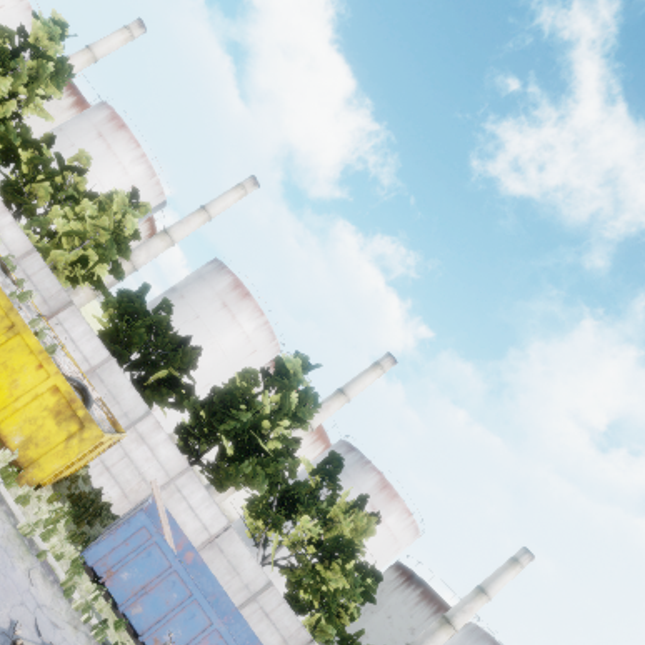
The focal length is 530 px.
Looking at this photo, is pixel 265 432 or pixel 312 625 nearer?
pixel 265 432

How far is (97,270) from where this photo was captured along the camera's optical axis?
947 inches

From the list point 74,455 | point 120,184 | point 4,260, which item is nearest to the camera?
point 74,455

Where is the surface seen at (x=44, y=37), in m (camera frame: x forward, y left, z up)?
(26.09, 14.14, 14.27)

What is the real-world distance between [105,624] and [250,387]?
1321 centimetres

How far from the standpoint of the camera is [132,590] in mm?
14056

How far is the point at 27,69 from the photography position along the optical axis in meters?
26.3

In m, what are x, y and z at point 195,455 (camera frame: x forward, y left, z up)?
(26.37, 6.63, -6.90)

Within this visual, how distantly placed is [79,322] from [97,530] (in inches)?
348

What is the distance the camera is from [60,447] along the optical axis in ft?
46.1

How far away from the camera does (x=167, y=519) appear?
17.7 metres

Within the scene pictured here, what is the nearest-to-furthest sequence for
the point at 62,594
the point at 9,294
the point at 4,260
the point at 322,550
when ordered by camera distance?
the point at 62,594 < the point at 9,294 < the point at 4,260 < the point at 322,550

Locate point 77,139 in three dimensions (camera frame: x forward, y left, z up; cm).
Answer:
(5344, 2560, 1883)

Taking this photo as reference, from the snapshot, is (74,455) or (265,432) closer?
(74,455)

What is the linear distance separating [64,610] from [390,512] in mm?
45225

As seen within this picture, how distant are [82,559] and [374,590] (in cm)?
2057

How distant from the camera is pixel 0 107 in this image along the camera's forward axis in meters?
24.9

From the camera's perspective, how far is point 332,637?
2709 cm

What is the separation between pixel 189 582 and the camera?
47.3ft

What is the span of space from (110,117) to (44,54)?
31670mm

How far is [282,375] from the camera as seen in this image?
2678 cm

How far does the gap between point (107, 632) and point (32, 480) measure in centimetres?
451

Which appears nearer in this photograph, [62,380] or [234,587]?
[62,380]
